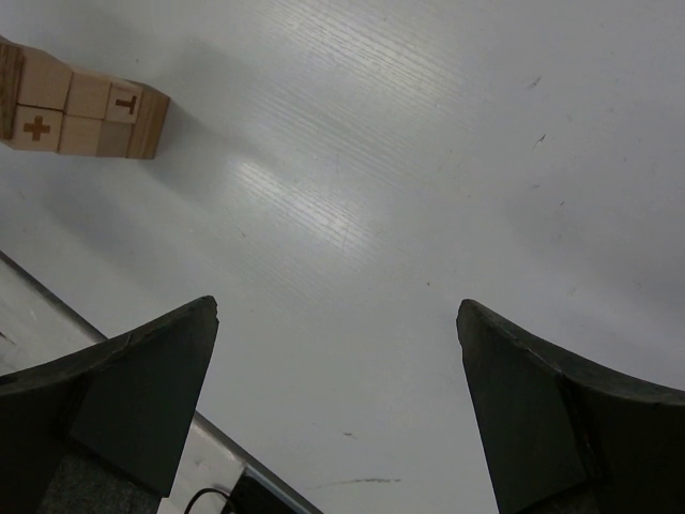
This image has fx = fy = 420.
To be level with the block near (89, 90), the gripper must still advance 20 cm.
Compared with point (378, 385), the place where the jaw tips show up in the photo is higher.
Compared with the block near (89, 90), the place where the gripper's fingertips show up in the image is lower.
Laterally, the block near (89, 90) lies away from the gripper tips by 18 cm left.
